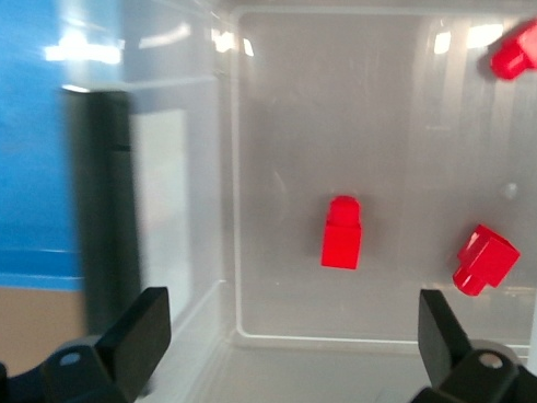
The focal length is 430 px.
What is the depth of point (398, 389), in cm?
38.2
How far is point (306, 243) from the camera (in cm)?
39.1
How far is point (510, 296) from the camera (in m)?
0.393
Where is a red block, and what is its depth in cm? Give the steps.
Pixel: (340, 246)
Edge pixels: (339, 268), (347, 196)
Apparent size = sqrt((347 - 339)^2 + (268 - 196)^2) = 72 px
Real size ≈ 6.0 cm
Distance = focal length * real size / apparent size = 430 * 6.0 / 72 = 35.8 cm
